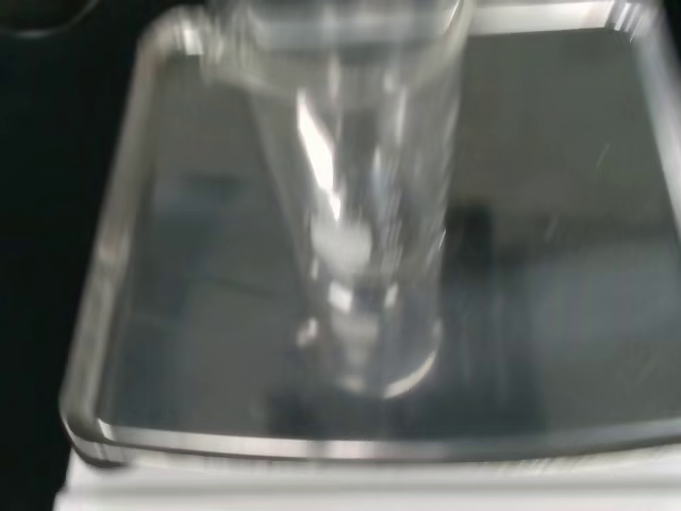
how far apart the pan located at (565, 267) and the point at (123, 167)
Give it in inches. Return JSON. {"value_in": 6.0}
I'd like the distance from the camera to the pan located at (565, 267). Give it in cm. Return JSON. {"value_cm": 19.8}
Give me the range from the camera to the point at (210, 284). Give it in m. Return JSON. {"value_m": 0.208}
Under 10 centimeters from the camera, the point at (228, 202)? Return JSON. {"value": false}
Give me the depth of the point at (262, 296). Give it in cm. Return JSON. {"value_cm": 20.4}
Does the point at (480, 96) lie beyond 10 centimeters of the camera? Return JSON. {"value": true}
